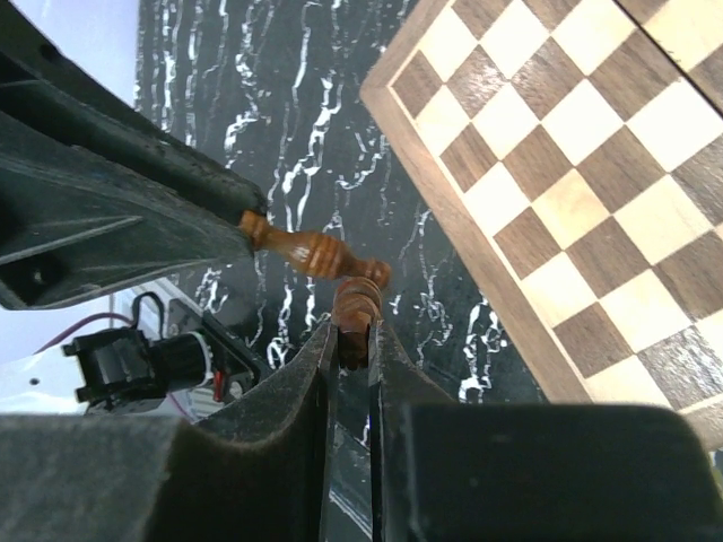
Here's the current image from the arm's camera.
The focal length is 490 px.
<question>ok so pixel column 620, row 92 and pixel column 28, row 192, which one is further away from the camera in this shot
a. pixel column 620, row 92
b. pixel column 28, row 192</question>
<answer>a. pixel column 620, row 92</answer>
<question>How far into the scene is pixel column 425, row 218, counting from the camera?
a. 11.5 centimeters
b. 19.9 centimeters
c. 34.3 centimeters</question>
<answer>c. 34.3 centimeters</answer>
<question>In the actual world, pixel column 620, row 92 is how far from pixel column 28, row 192?
a. 43.7 centimeters
b. 79.4 centimeters
c. 144.3 centimeters
d. 24.0 centimeters</question>
<answer>d. 24.0 centimeters</answer>
<question>Tell me which of pixel column 277, row 363 and pixel column 609, row 313 is more distant from the lens.
a. pixel column 609, row 313
b. pixel column 277, row 363</question>
<answer>b. pixel column 277, row 363</answer>
<question>Where along the depth axis is pixel column 436, row 278, counting from the camera?
a. 52.6 centimeters
b. 34.1 centimeters</question>
<answer>b. 34.1 centimeters</answer>
<question>How much distance separates the camera from pixel column 351, row 211?
a. 72.1 centimeters
b. 21.5 centimeters
c. 39.4 centimeters
d. 132.1 centimeters</question>
<answer>c. 39.4 centimeters</answer>
